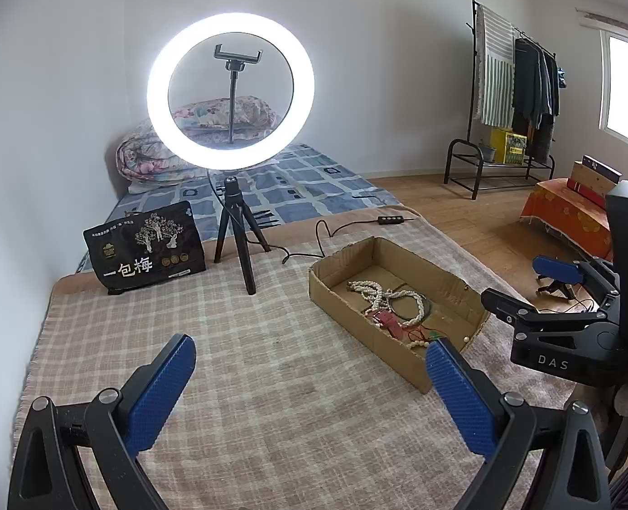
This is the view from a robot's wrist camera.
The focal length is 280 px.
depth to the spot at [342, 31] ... 1317 mm
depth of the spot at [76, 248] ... 585 mm
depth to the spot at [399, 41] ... 1433 mm
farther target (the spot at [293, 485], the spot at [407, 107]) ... the spot at [407, 107]
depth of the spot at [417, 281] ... 465 mm
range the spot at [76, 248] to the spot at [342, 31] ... 1771 mm
